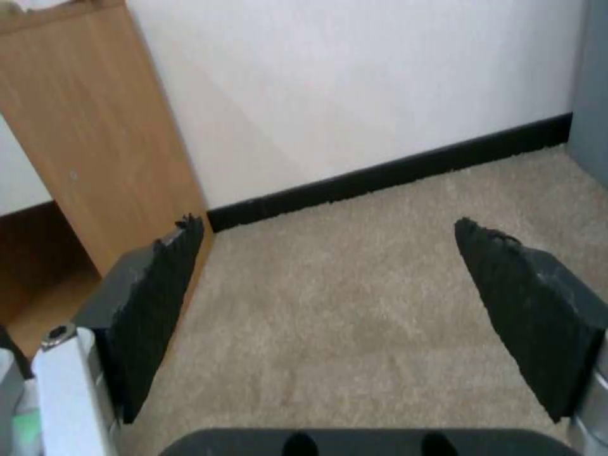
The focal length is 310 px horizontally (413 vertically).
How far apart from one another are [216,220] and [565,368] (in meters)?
0.785

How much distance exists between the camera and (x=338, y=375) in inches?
17.74

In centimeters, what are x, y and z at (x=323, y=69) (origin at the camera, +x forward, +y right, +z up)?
(63.1, 4.0, 24.2)

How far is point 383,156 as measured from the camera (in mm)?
716

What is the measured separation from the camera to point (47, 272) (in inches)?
29.13

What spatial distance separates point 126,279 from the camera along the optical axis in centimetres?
8.4

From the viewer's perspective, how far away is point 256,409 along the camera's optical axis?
0.451m

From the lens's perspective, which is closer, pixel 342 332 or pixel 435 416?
pixel 435 416

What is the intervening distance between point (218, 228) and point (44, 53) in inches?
17.79

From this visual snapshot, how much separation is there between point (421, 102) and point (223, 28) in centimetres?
42.1

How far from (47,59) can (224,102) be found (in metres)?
0.311

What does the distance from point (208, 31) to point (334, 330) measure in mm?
492

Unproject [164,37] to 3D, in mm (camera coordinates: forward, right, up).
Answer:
(619, -280, 288)

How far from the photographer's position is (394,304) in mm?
507

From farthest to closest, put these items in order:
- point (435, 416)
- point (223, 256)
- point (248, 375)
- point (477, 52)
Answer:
point (223, 256) → point (477, 52) → point (248, 375) → point (435, 416)

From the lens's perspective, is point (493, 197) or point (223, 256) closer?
point (493, 197)

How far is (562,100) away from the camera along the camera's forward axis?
634 millimetres

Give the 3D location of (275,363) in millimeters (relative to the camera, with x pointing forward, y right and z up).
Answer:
(495, -45, -164)

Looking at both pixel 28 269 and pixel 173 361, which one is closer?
pixel 173 361

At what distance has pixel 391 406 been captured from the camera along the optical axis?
0.401 m

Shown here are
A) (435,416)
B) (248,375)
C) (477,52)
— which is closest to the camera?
(435,416)

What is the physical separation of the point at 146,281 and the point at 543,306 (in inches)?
4.24

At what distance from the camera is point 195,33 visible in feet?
2.008
